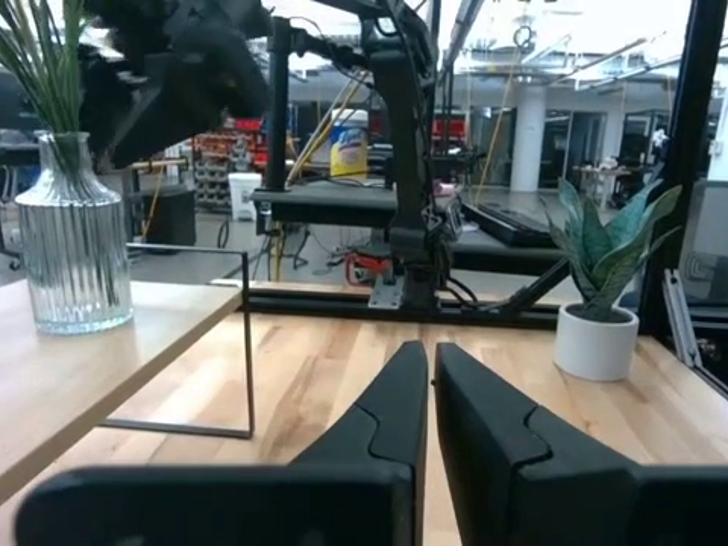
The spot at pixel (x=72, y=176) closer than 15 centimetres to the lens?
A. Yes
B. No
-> B. No
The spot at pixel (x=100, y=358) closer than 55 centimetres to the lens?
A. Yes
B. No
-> A. Yes
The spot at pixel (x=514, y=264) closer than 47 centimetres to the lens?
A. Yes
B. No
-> B. No
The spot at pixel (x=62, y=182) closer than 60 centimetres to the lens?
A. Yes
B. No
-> A. Yes
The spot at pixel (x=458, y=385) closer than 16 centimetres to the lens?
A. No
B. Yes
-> B. Yes
